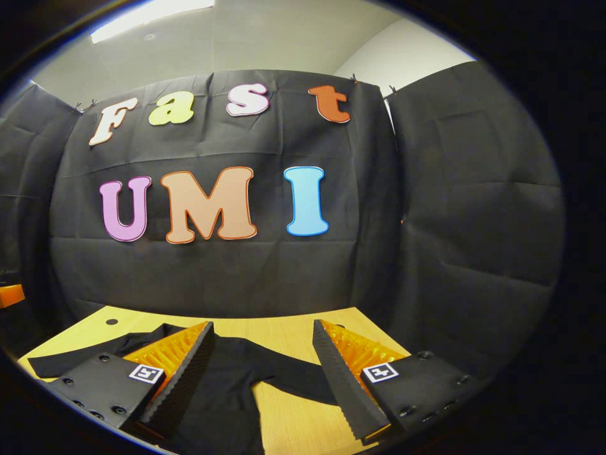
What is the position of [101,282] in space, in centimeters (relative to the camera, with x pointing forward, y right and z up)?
(54.1, -84.6, -25.0)

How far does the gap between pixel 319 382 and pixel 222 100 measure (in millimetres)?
1150

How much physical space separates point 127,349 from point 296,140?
1.004 meters

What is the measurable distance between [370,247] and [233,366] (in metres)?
0.720

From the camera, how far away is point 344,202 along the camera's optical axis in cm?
83.2

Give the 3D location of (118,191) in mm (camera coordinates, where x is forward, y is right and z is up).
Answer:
(596, -740, 199)

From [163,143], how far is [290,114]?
21.54 inches

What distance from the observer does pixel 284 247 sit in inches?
30.00

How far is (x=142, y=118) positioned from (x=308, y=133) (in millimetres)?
763

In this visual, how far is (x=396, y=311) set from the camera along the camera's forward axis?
3.039 feet

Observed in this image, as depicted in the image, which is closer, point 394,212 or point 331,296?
point 331,296

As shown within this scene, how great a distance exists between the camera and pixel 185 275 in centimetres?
66.1

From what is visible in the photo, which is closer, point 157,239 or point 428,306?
point 157,239

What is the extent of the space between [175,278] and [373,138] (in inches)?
43.09

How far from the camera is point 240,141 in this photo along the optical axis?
727 millimetres

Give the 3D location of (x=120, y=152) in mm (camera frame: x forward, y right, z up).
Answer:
(592, -758, 413)

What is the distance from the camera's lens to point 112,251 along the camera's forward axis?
57.4 cm

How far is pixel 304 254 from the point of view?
78.0 centimetres

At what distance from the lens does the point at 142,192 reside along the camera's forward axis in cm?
62.0

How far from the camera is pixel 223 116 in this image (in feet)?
2.349
